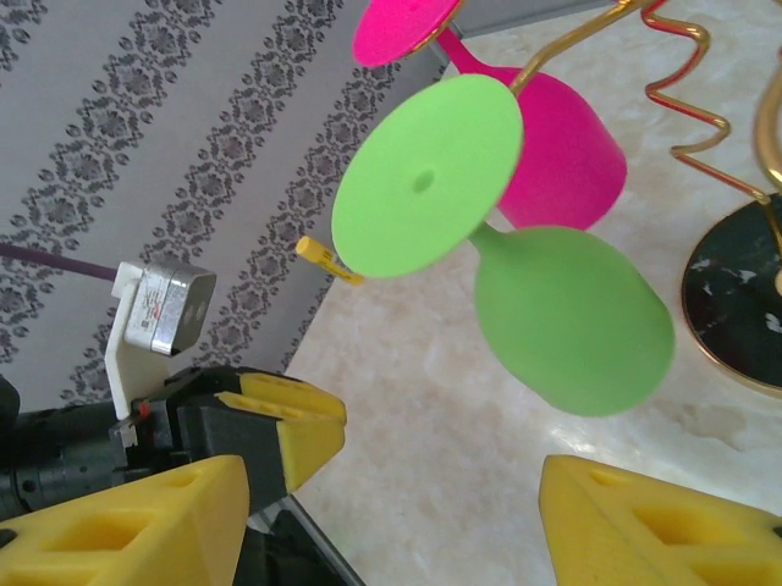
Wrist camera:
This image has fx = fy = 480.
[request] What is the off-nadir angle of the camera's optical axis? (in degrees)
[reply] About 51 deg
